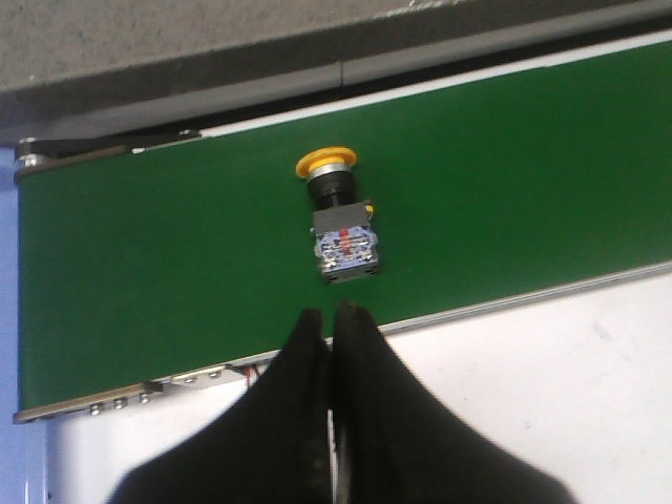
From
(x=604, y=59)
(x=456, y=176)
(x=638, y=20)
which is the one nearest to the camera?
(x=456, y=176)

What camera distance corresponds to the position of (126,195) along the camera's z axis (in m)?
0.339

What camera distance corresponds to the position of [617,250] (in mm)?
317

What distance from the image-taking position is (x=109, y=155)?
34.9 centimetres

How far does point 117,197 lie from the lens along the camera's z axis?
33.8 cm

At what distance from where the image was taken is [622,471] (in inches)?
13.39

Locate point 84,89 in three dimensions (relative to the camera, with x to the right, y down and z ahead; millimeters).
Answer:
(-172, -95, 353)

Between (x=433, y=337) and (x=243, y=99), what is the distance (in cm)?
22.7

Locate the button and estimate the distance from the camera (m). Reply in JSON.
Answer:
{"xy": [339, 215], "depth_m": 0.308}

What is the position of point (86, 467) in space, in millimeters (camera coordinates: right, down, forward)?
(-167, 160, 347)

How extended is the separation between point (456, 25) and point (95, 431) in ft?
1.241

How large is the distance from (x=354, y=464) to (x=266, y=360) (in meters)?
0.242

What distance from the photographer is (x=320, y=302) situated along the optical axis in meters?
0.312

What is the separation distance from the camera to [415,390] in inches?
3.08

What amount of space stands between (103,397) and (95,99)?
0.202 m

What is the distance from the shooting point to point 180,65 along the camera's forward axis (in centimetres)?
35.1

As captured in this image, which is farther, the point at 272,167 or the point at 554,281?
the point at 272,167

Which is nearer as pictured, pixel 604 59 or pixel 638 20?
pixel 604 59
